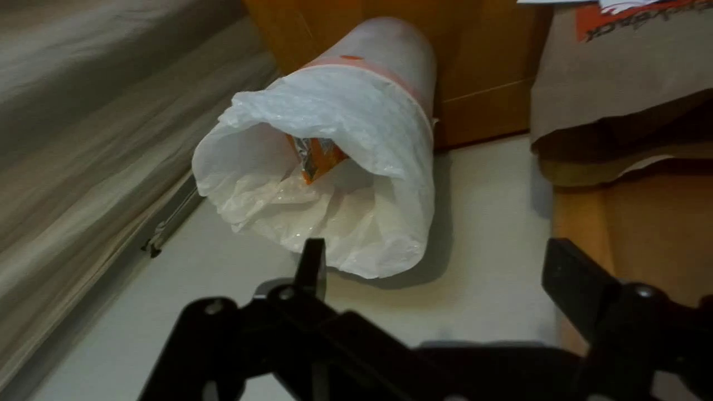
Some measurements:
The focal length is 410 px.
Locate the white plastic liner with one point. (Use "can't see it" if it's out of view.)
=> (356, 106)
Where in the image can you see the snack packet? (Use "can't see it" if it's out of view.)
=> (323, 157)
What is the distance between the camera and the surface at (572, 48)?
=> 15.3 inches
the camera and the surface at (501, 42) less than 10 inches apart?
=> no
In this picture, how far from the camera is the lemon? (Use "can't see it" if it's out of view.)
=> can't see it
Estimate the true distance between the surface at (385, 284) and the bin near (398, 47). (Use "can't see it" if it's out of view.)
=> 12.0 inches
